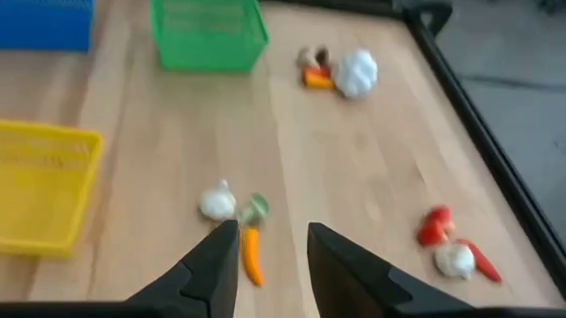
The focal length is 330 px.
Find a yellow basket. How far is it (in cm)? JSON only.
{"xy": [6, 170], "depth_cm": 32.0}
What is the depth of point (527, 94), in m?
2.29
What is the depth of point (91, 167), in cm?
27.9
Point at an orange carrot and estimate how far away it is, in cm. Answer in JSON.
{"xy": [252, 235], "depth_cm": 31.7}
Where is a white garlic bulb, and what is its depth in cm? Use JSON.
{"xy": [455, 255], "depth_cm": 33.3}
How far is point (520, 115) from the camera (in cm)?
213.5
